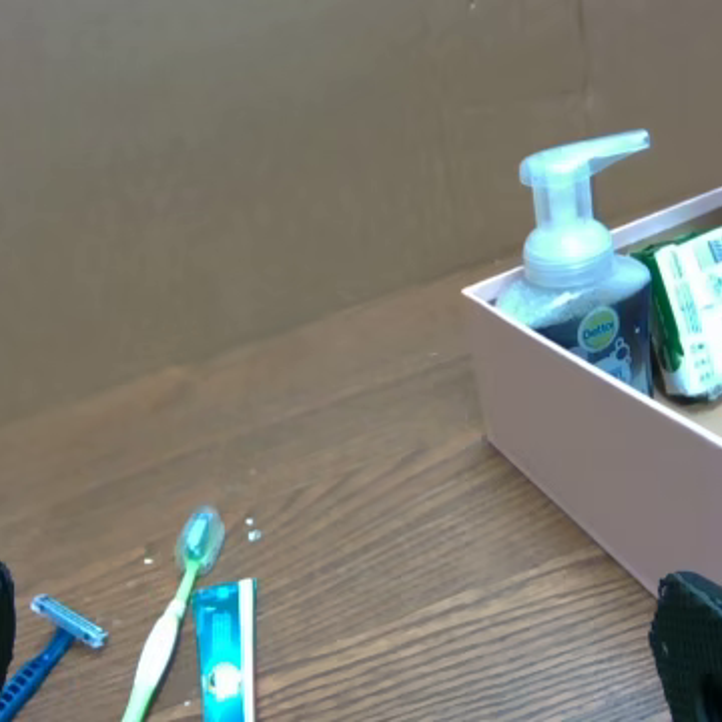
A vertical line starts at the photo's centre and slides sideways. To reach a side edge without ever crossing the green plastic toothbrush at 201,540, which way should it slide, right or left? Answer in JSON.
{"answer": "right"}
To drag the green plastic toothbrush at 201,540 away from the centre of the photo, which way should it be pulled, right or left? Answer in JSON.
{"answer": "left"}
